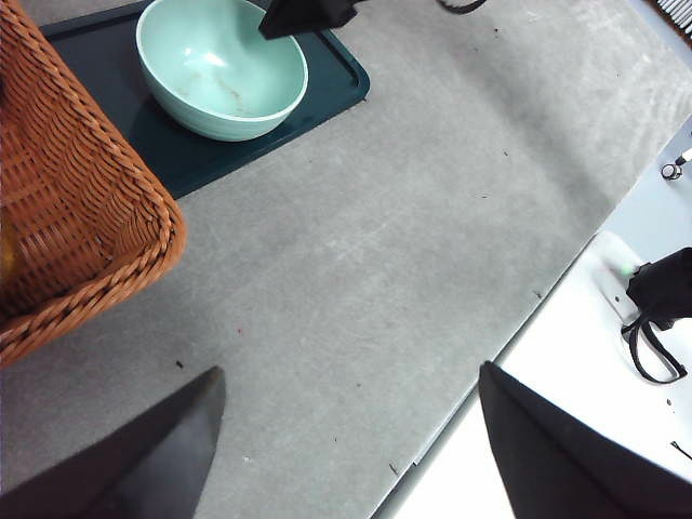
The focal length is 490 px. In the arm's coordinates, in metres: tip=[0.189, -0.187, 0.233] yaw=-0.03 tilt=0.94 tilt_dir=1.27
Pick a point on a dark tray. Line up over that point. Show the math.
Dark tray: at (94, 43)
Going straight down, the gripper lands at: (235, 480)
Gap right in the image ≈ -0.146 m
Gap up in the image ≈ 0.302 m
Image right, in the arm's axes = (cos(yaw), sin(yaw)) = (cos(-0.03), sin(-0.03)) = (1.000, -0.030)
Image up, in the arm's axes = (-sin(yaw), cos(yaw)) = (0.030, 1.000)
Move = gap right × image right + gap up × image up = -0.146 × (1.000, -0.030) + 0.302 × (0.030, 1.000) = (-0.137, 0.306) m
New position = tip + move = (0.189, -0.187) + (-0.137, 0.306) = (0.052, 0.119) m
Distance to move = √((-0.137)² + 0.306²) = 0.335 m
Lined up before the move (within 0.02 m)? 0.335 ≥ 0.02, so no
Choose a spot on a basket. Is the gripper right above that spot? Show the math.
Basket: at (100, 226)
Going straight down, the gripper lands at: (235, 480)
Gap right in the image ≈ -0.104 m
Gap up in the image ≈ 0.139 m
Image right, in the arm's axes = (cos(yaw), sin(yaw)) = (cos(-0.03), sin(-0.03)) = (1.000, -0.030)
Image up, in the arm's axes = (-sin(yaw), cos(yaw)) = (0.030, 1.000)
Move = gap right × image right + gap up × image up = -0.104 × (1.000, -0.030) + 0.139 × (0.030, 1.000) = (-0.100, 0.142) m
New position = tip + move = (0.189, -0.187) + (-0.100, 0.142) = (0.089, -0.045) m
Distance to move = √((-0.100)² + 0.142²) = 0.174 m
Lined up (within 0.02 m)? 0.174 ≥ 0.02, so no
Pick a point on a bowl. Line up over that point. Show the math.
Bowl: at (229, 83)
Going straight down, the gripper lands at: (235, 480)
Gap right in the image ≈ -0.043 m
Gap up in the image ≈ 0.301 m
Image right, in the arm's axes = (cos(yaw), sin(yaw)) = (cos(-0.03), sin(-0.03)) = (1.000, -0.030)
Image up, in the arm's axes = (-sin(yaw), cos(yaw)) = (0.030, 1.000)
Move = gap right × image right + gap up × image up = -0.043 × (1.000, -0.030) + 0.301 × (0.030, 1.000) = (-0.034, 0.302) m
New position = tip + move = (0.189, -0.187) + (-0.034, 0.302) = (0.155, 0.115) m
Distance to move = √((-0.034)² + 0.302²) = 0.304 m
Lined up before the move (within 0.02 m)? 0.304 ≥ 0.02, so no
